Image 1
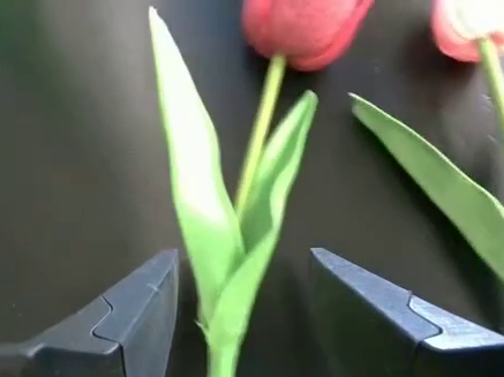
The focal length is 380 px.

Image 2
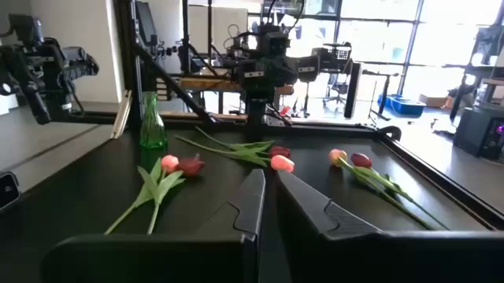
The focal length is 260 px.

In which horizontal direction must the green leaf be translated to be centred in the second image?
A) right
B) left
A

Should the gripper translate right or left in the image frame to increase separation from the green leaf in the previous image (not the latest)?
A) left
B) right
A

